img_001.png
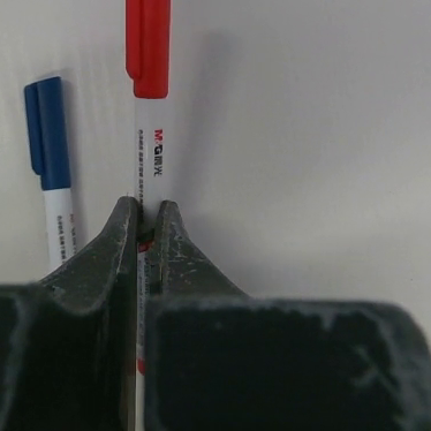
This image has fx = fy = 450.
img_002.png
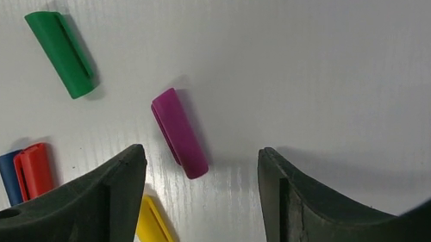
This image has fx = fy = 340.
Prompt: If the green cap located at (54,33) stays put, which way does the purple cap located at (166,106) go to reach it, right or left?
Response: left

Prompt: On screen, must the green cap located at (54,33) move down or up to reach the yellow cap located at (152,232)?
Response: down

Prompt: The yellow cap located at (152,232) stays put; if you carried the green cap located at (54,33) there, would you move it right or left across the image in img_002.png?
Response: right

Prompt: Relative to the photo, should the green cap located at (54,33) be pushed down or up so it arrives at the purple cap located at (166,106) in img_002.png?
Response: down

